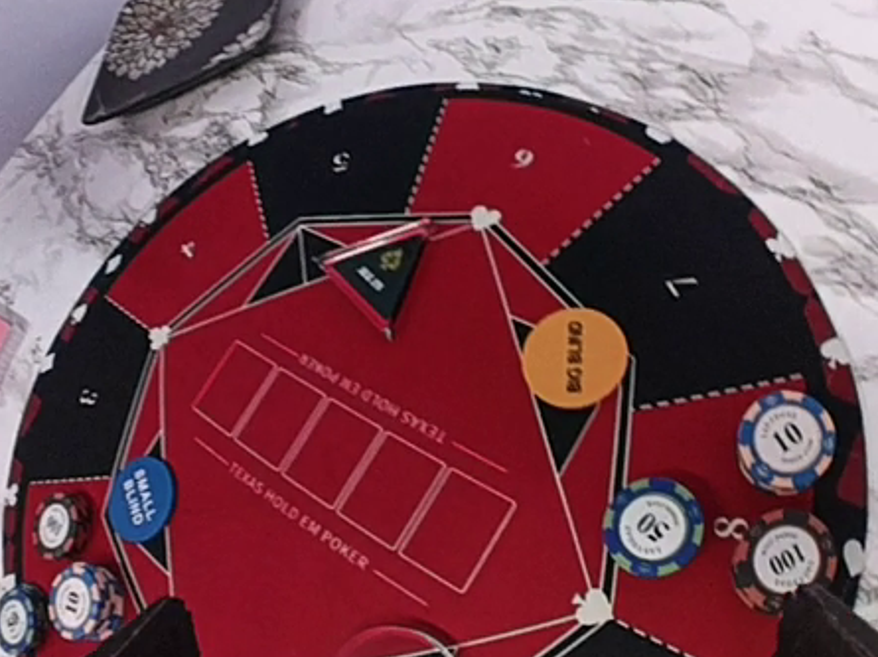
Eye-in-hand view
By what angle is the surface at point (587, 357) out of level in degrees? 1
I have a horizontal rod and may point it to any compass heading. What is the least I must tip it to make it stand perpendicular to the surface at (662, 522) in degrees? 90
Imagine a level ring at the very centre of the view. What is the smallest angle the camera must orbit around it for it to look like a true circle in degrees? 32
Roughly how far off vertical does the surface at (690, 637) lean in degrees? 89
